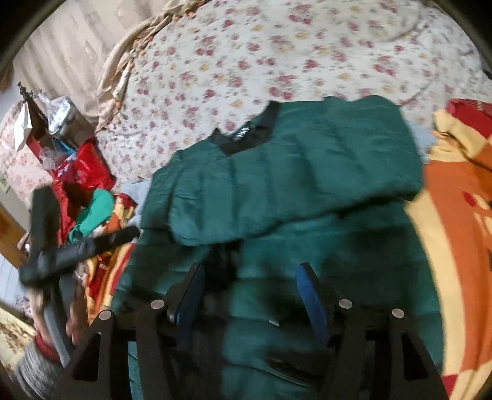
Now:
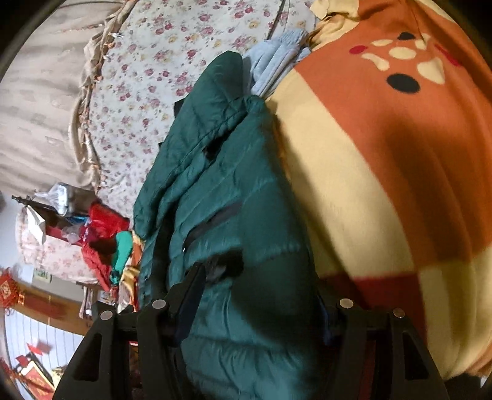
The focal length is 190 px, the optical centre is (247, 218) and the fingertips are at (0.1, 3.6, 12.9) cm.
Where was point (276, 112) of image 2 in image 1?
[414, 217]
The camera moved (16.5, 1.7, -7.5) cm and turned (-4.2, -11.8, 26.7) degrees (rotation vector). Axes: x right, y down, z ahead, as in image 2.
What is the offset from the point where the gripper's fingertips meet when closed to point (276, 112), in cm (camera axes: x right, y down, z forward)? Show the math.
In image 1: (414, 217)
Lens distortion: too large to triangulate
Estimated depth ≈ 20.3 cm
Right of the camera ≈ 3.6 cm
Down from the camera ≈ -12.8 cm
From the fingertips = (right, down, depth) − fingertips = (3.6, -12.8, 20.3) − (0.1, 3.6, 12.9) = (3.5, -16.4, 7.4) cm
Between the fingers? no
